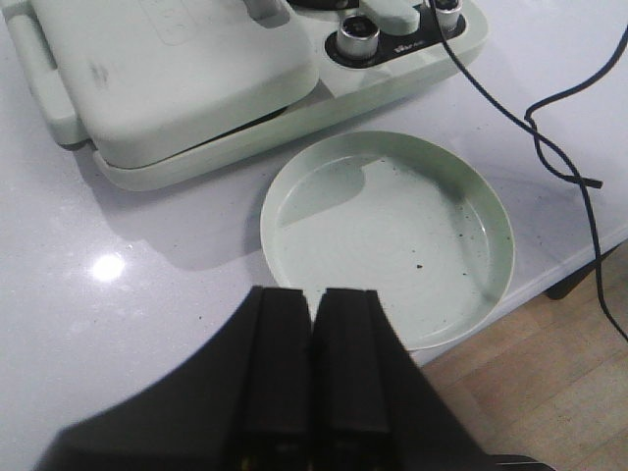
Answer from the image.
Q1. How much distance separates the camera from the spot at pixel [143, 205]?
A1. Around 37.5 centimeters.

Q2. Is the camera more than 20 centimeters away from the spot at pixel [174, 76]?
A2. yes

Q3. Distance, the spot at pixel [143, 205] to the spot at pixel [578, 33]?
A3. Estimated: 47.2 centimeters.

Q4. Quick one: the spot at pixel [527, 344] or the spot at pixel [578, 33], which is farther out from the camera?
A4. The spot at pixel [527, 344] sits farther back.

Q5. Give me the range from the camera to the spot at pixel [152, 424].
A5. Depth: 6.6 centimeters.

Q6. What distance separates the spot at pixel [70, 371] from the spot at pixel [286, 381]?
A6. Around 27.9 centimeters, point to point.

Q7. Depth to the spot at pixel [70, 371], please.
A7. Estimated at 30.6 centimeters.

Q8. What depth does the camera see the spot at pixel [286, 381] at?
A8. Maybe 8.1 centimeters.

